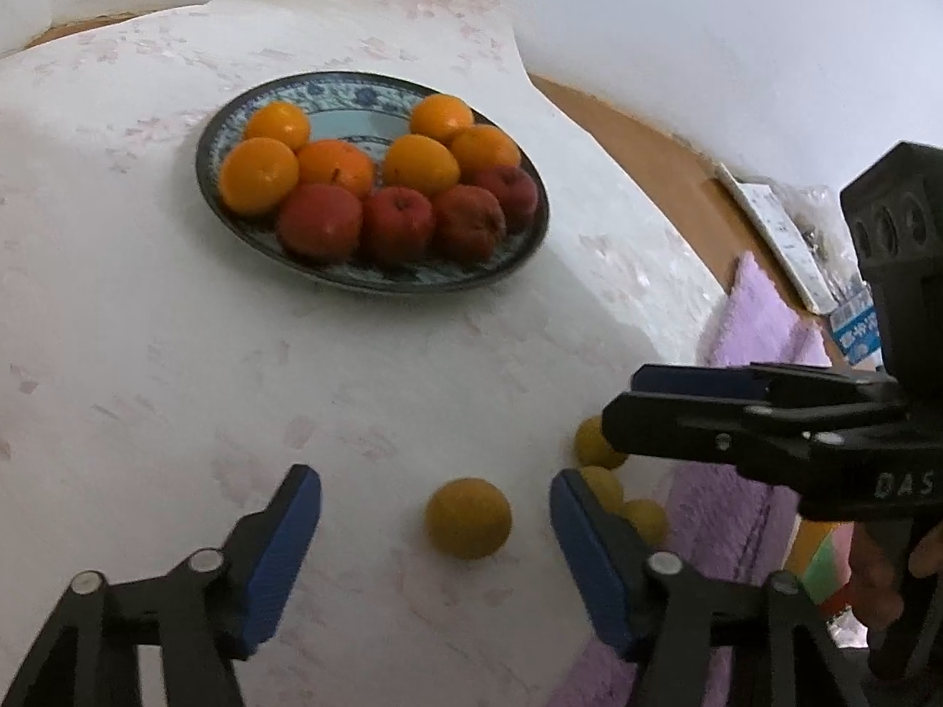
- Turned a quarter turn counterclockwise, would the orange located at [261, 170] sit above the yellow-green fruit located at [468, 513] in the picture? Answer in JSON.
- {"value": "no"}
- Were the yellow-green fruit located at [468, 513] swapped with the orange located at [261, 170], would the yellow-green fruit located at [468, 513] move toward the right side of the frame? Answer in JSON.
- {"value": "no"}
